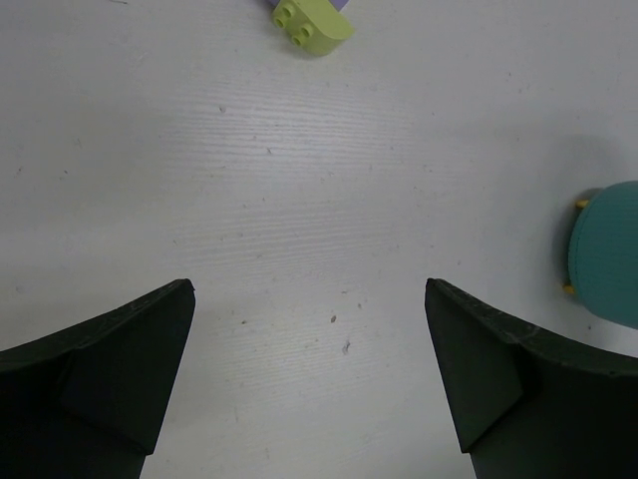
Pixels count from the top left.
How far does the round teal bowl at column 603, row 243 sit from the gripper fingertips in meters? The separation between the fingertips and the round teal bowl at column 603, row 243 measures 0.332 meters.
